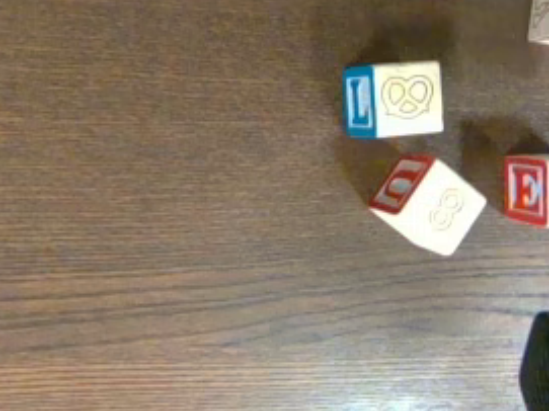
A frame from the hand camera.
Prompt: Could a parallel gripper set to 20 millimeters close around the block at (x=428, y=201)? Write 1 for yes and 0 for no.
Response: 0

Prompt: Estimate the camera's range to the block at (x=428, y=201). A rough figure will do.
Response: 27 centimeters

